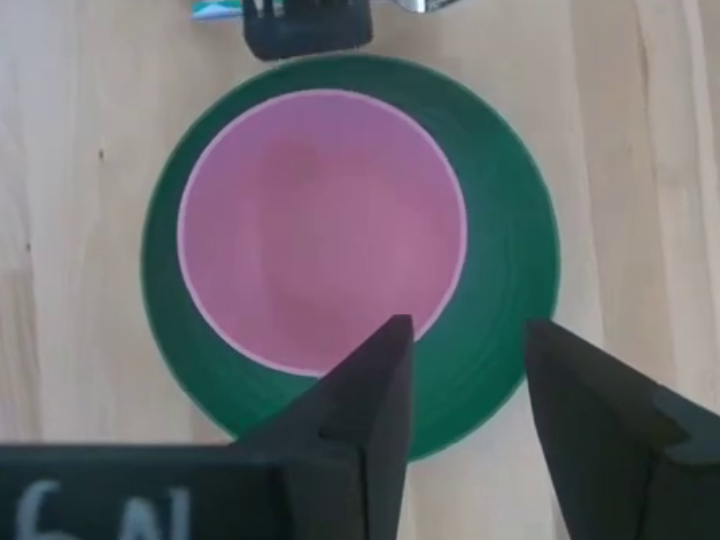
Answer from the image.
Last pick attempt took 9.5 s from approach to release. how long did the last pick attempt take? The last pick attempt took 9.5 s.
Under 79 cm from the camera, the surface at (656, 236)? Yes.
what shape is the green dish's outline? round, like a circle
Depth reading at the surface at (86, 189)? (in centimetres) Number only. 36.4
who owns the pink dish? Can't tell who owns it from a photo.
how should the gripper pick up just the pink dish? Pinch it gently by its rim and lift straight up so the green dish under it stays put.
Say the depth of the bowl at (321, 229). (in centimetres) Number only. 34.4
What depth would a depth sensor at the camera report for the surface at (638, 418)? (in centimetres) Number only. 6.2
